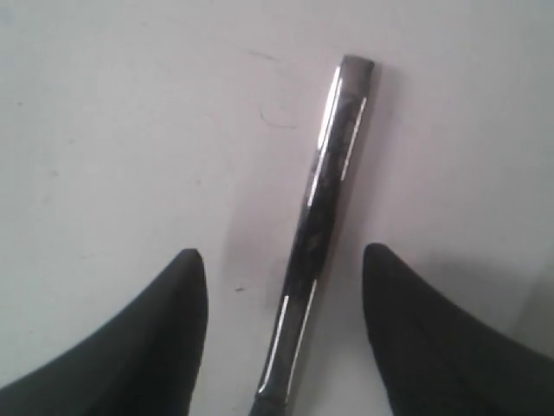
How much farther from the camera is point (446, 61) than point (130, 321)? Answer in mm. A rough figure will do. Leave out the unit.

37

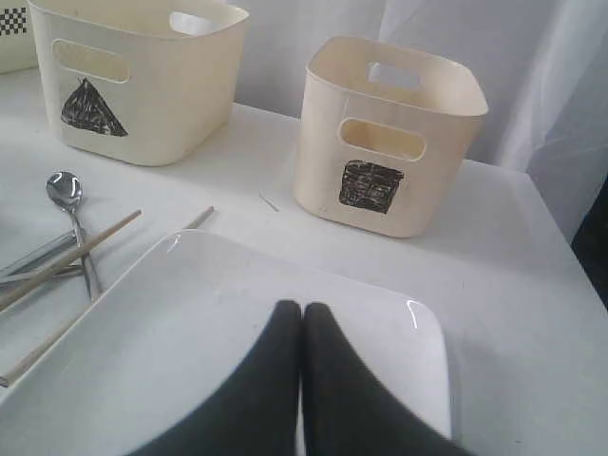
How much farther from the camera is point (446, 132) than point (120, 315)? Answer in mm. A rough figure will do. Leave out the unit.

70

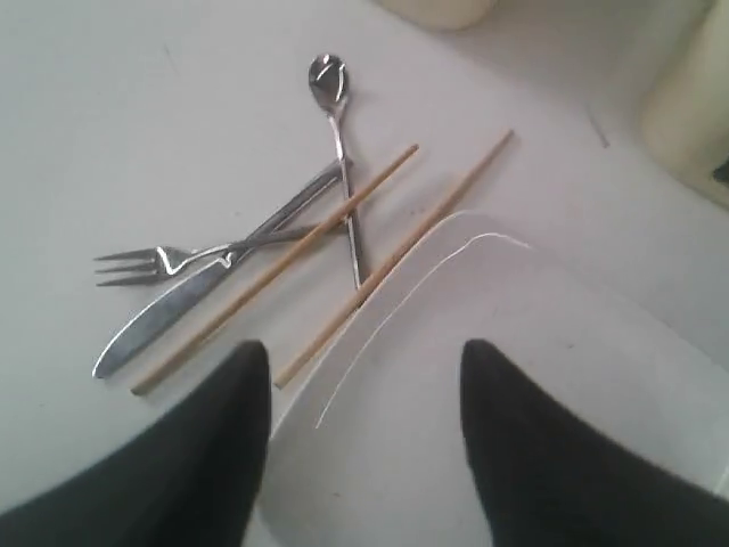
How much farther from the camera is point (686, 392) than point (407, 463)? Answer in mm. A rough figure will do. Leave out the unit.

270

